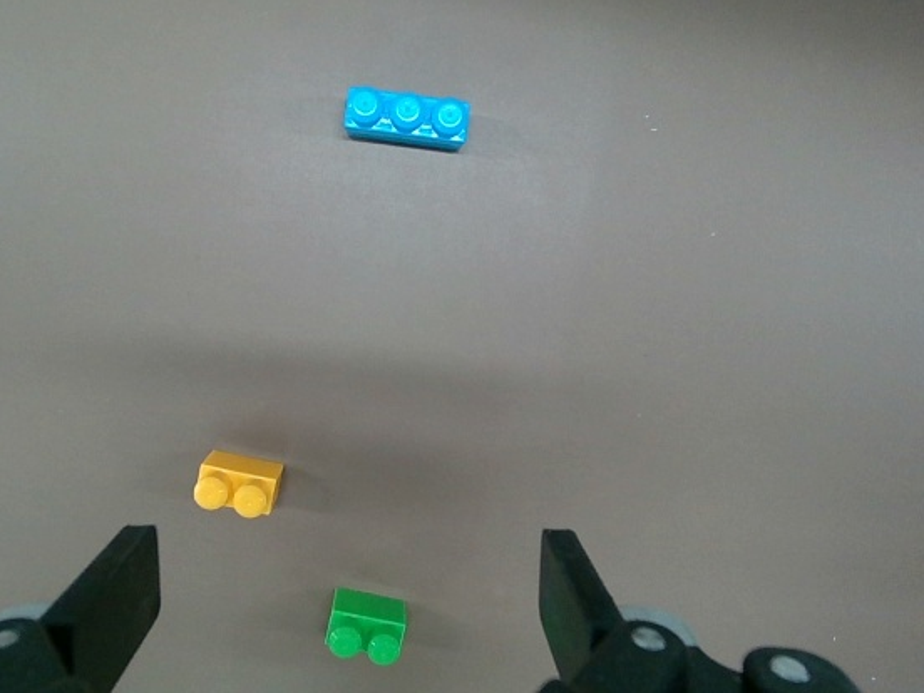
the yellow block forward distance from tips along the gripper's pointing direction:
34.2 cm
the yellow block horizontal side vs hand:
left
